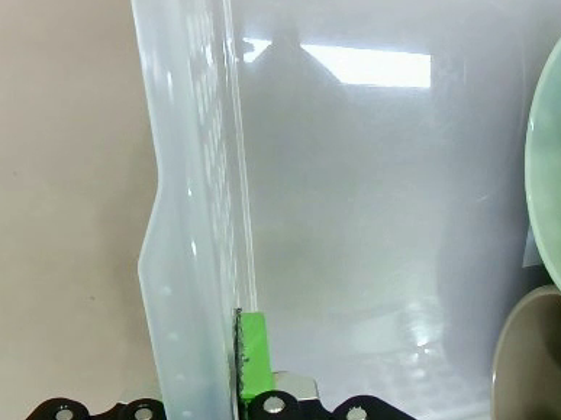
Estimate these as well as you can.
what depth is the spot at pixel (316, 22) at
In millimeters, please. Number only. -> 150
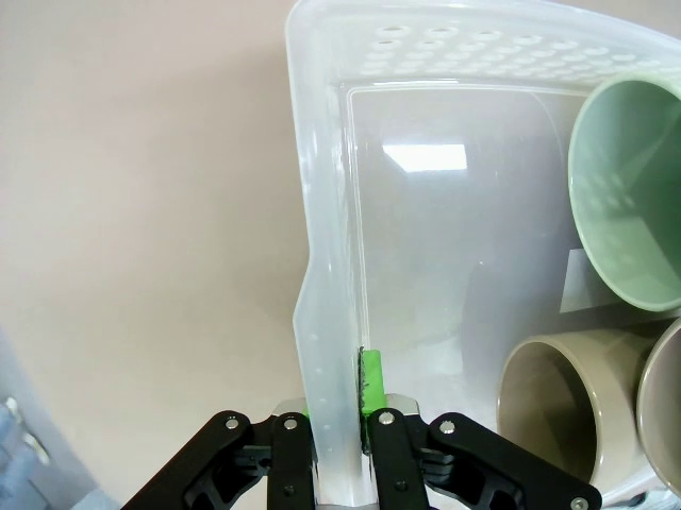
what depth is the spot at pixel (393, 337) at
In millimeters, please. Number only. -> 192
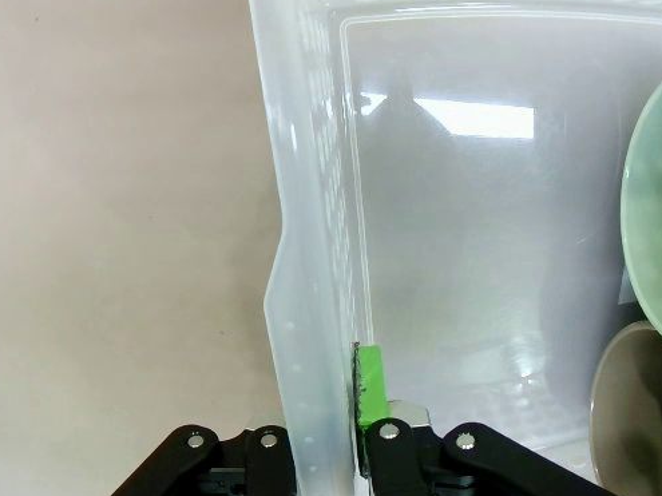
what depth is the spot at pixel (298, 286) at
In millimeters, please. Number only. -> 98
